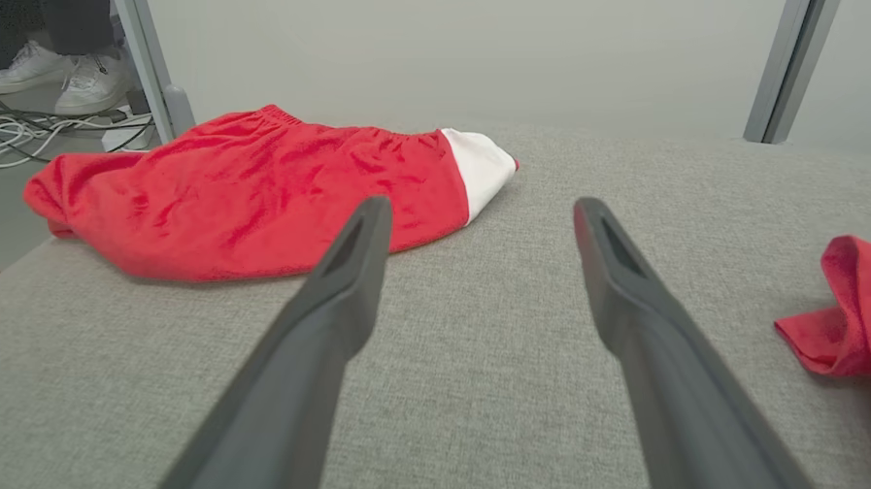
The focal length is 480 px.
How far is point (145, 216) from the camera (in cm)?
27.5
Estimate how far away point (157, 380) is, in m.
0.20
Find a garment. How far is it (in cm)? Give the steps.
Location: (228, 205)
Edge pixels: (74, 236), (493, 142)
Size in pixels = sqrt((493 - 74)^2 + (236 - 142)^2) = 429 px
Real size ≈ 25.9 cm
Depth = focal length * real size / size in pixels = 480 * 25.9 / 429 = 29.0 cm
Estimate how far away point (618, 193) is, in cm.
33.1
